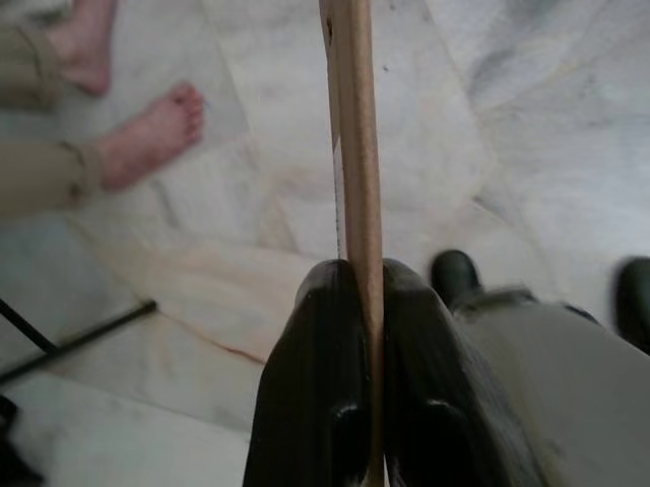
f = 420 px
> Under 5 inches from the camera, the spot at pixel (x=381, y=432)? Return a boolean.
True
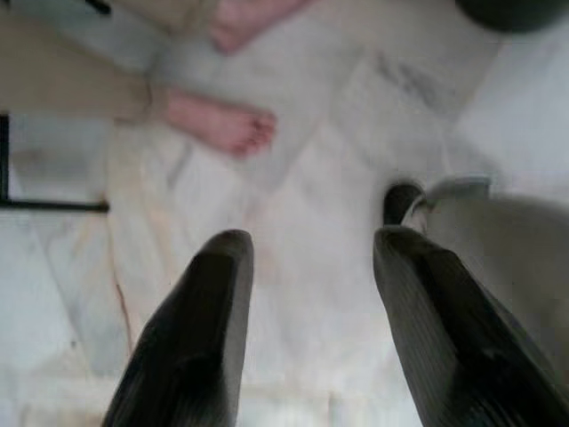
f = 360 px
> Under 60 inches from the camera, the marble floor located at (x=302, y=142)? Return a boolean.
True
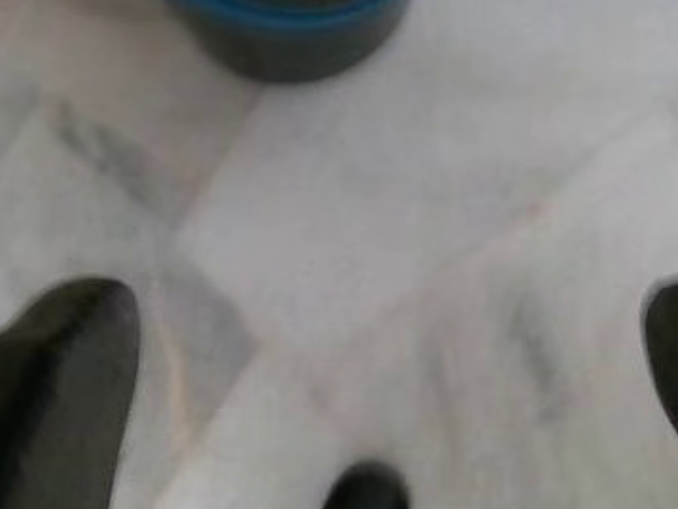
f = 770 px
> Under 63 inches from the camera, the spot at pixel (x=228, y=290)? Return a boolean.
True
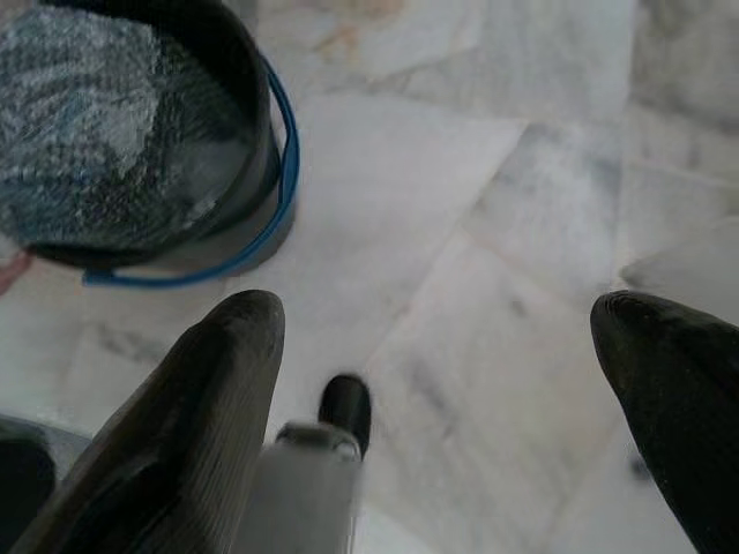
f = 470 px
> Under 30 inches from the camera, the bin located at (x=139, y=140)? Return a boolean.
True
